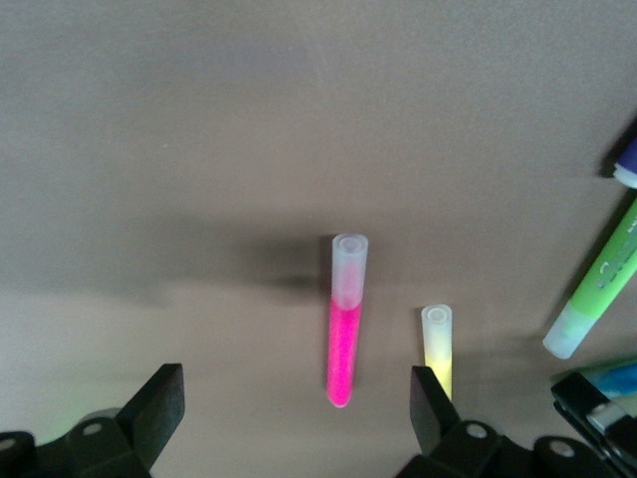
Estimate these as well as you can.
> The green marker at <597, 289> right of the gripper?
Yes
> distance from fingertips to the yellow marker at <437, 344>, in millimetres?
89 millimetres
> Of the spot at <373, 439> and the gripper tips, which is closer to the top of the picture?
The gripper tips
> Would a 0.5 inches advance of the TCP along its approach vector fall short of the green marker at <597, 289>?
Yes
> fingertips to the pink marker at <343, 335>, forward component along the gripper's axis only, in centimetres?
3.8 centimetres
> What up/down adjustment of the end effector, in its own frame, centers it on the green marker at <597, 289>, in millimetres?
38 millimetres up
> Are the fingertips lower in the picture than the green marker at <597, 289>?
Yes
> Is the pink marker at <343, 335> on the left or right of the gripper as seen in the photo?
Right
